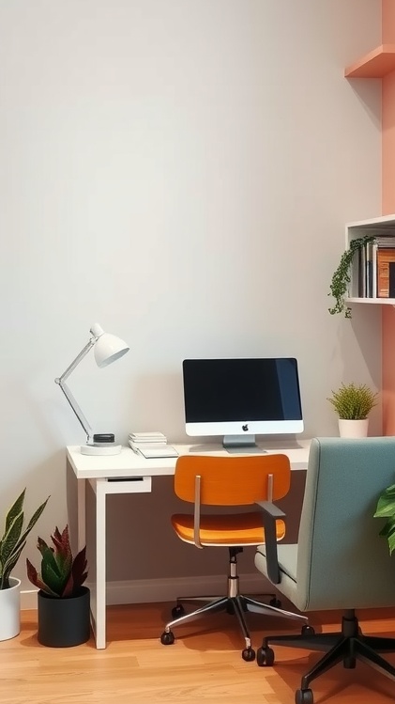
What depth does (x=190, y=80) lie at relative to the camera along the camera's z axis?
441cm

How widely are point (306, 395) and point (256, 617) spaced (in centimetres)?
99

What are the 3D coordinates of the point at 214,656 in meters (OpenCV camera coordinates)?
(0.06, 1.12, 3.77)

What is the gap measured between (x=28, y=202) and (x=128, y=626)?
5.92 feet

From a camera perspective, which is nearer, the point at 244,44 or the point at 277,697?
the point at 277,697

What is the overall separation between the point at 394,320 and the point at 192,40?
1514 millimetres

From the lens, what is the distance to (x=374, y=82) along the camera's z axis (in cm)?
456

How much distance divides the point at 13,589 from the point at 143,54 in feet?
7.52

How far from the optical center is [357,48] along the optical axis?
4539 millimetres

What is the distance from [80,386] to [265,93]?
153cm

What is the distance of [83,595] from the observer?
3940 mm

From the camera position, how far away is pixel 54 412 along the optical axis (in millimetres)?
4355

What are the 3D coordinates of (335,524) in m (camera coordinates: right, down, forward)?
(0.43, 0.53, 3.14)

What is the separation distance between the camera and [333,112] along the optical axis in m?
4.54

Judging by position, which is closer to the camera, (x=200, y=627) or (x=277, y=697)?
(x=277, y=697)

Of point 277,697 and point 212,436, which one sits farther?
point 212,436

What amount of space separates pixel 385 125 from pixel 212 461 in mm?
1848

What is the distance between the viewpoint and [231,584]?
4.06m

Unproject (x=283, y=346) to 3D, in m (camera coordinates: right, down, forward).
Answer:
(0.39, -0.03, 4.53)

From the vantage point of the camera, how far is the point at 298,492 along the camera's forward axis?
14.9ft

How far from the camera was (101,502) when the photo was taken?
382cm
